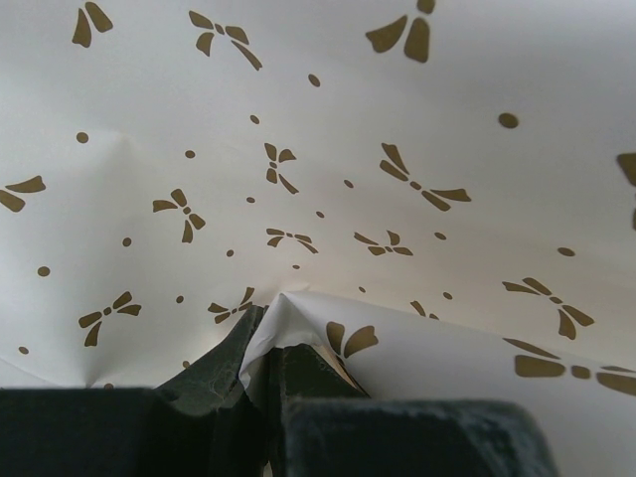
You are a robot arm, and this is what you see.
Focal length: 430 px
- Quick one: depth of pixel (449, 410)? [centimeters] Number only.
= 3.3
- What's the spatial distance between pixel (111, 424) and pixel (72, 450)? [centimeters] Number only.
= 0.3
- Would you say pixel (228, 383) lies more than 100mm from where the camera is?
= no
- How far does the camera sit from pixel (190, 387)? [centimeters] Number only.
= 7.6
